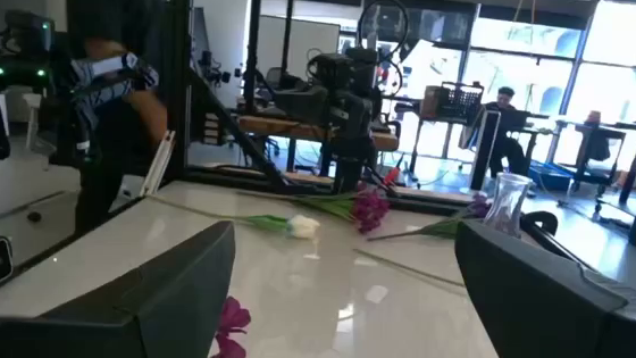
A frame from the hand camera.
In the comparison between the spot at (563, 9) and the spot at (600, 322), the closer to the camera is the spot at (600, 322).
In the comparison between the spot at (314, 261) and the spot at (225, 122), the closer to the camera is the spot at (314, 261).
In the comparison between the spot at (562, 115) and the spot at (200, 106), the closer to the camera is the spot at (200, 106).
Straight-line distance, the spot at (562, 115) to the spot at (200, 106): 453.8 cm.
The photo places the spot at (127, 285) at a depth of 6.5 cm.
